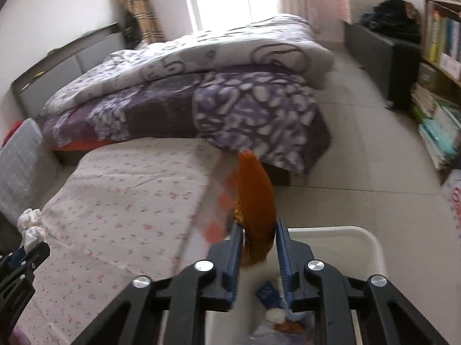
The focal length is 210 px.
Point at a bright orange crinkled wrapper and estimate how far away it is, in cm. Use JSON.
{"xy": [255, 206], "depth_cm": 11.4}
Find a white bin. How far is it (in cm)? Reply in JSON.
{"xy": [351, 250], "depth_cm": 28.4}
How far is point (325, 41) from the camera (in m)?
1.850
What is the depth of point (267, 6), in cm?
175.0
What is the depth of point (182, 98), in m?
0.466
